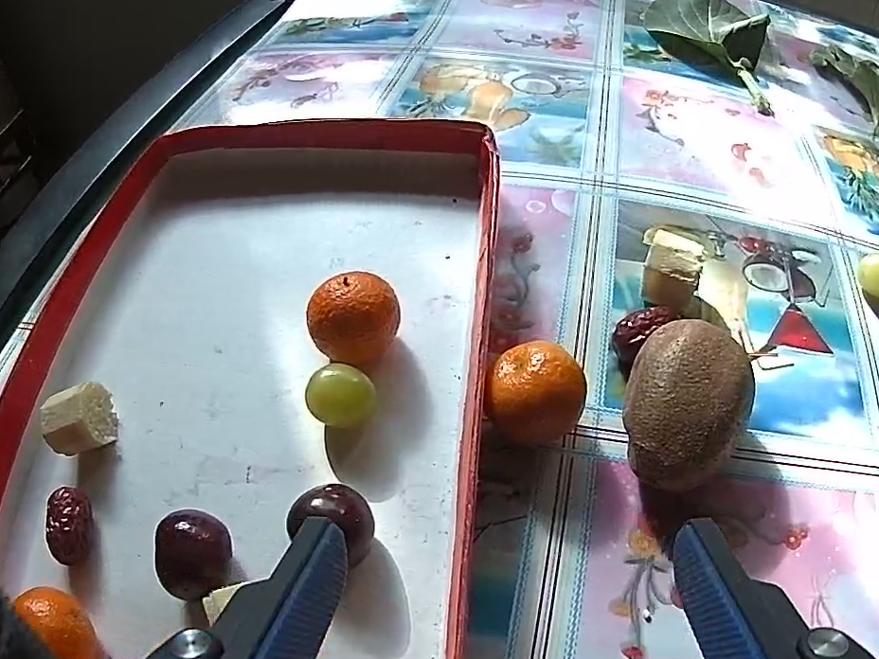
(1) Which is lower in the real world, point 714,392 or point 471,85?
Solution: point 471,85
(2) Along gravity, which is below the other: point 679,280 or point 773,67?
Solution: point 773,67
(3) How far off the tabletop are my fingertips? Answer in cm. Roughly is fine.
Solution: approx. 6 cm
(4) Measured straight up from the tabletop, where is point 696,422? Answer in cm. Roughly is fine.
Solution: approx. 3 cm
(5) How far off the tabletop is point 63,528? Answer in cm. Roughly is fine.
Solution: approx. 2 cm
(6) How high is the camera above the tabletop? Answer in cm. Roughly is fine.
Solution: approx. 19 cm
